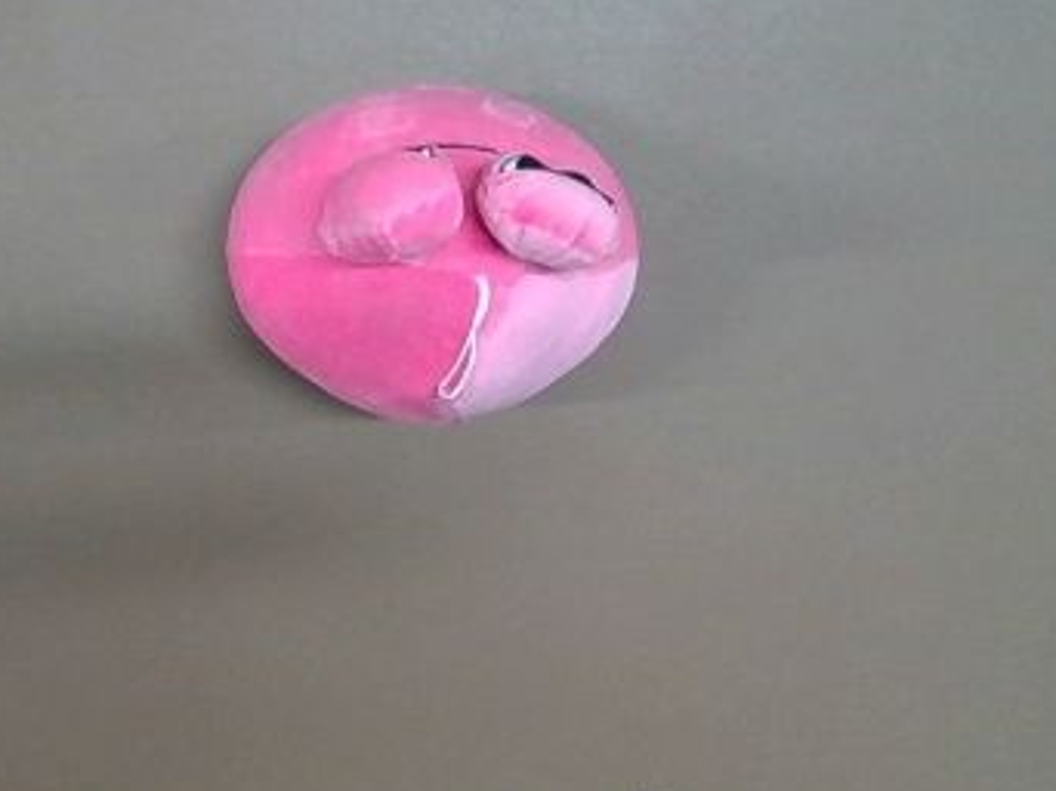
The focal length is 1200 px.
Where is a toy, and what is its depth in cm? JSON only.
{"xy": [430, 239], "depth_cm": 44.2}
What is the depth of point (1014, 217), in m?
0.620
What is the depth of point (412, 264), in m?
0.477
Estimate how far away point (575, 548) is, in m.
0.662
